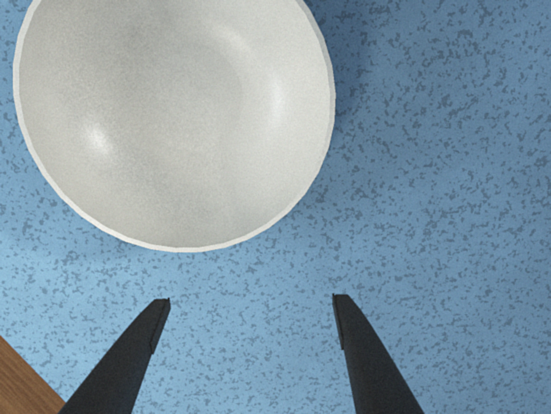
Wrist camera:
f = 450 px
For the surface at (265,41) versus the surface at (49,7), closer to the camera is the surface at (49,7).
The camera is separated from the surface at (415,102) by 29.7cm.
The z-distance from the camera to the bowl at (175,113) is 28.7cm.
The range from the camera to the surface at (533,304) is 35.6cm.
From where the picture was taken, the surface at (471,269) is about 34.2cm away.
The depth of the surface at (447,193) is 32.0cm.
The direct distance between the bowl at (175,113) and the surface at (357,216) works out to 14.5cm.
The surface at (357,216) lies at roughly 32.2cm from the camera.
